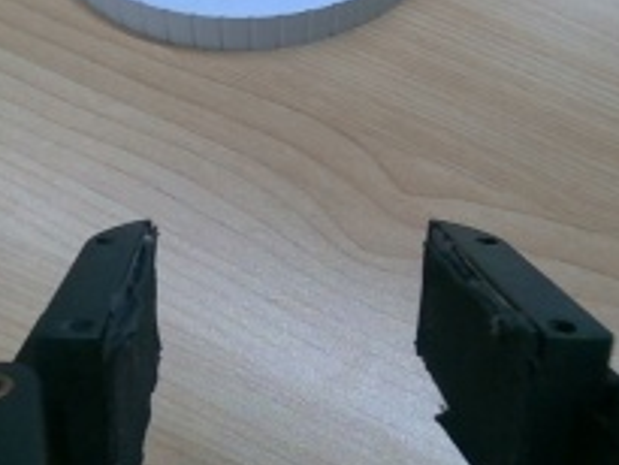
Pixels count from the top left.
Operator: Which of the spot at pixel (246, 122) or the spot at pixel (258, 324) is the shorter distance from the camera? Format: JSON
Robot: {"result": "spot at pixel (258, 324)"}
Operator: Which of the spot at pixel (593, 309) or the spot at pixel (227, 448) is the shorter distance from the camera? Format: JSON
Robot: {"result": "spot at pixel (227, 448)"}
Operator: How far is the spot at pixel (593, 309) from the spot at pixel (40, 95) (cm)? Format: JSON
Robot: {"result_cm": 19}
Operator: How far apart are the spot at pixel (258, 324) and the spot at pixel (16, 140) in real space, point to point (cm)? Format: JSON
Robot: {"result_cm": 11}
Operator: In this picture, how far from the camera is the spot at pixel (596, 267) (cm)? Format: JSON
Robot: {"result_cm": 21}
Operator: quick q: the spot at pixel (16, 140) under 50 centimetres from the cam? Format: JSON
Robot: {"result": true}
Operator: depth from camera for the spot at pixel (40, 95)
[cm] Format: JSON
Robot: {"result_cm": 22}
